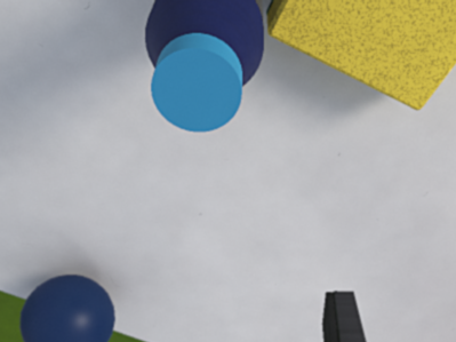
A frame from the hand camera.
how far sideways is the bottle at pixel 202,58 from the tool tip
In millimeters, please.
10 right
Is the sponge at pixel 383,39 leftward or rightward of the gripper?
right
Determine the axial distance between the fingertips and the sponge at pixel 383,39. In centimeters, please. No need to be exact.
19
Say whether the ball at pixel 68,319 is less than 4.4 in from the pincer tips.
No
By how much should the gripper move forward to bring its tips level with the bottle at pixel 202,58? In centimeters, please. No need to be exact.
8
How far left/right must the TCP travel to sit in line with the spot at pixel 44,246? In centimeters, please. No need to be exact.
14 left
